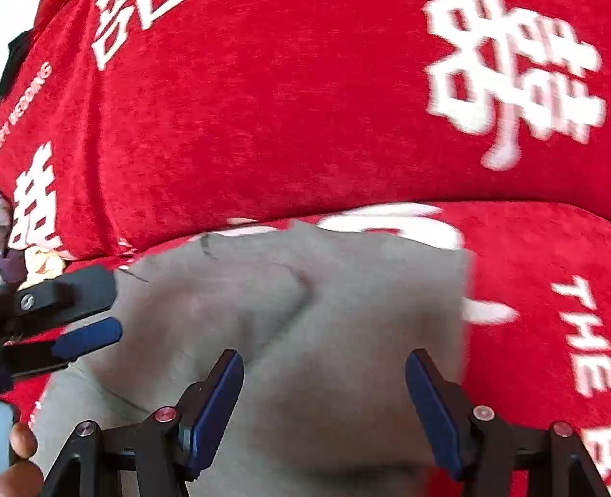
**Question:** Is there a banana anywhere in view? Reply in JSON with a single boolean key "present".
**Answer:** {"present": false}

**Question:** The surface at x=337, y=84 vs the spot @ x=332, y=432: is the first one farther from the camera?
**Answer:** yep

**Question:** How much is the distance from the spot @ x=332, y=432 to the surface at x=470, y=416 (centimetres)? Answer in a sentence.
**Answer:** I'd say 8.5 centimeters.

**Question:** the surface at x=379, y=173 further from lens than the surface at x=462, y=329
**Answer:** yep

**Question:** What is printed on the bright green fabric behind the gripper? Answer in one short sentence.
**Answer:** The fabric is red, not green, and it has white characters and lettering printed on it.

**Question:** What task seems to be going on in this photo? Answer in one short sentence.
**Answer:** Grippers seem to be handling or folding a piece of grey cloth.

**Question:** Could you estimate how far the surface at x=470, y=416 is from the camera (centimetres)? Answer in a sentence.
**Answer:** The depth is 6.4 centimeters.

